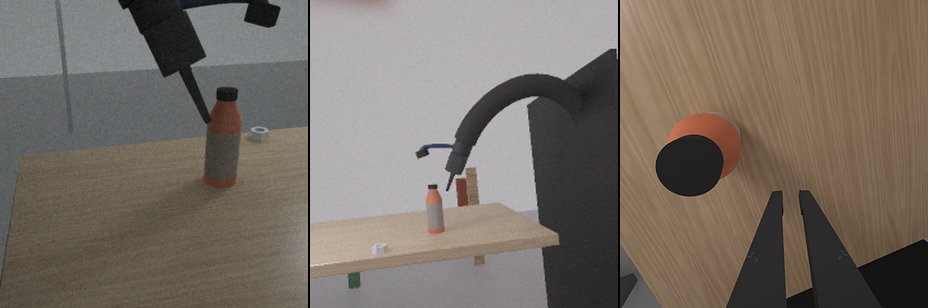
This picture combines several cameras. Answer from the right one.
distance from the point at [925, 76] to the bottle at [698, 153] is roughly 34 cm
The bottle at [698, 153] lies at roughly 9 cm from the camera.
Measured from the camera, the closer of the point at [878, 126] and the point at [639, 113] is the point at [639, 113].
distance from the point at [890, 195] to the point at [878, 126] is roughly 13 cm
The point at [890, 195] appears at a camera distance of 31 cm.
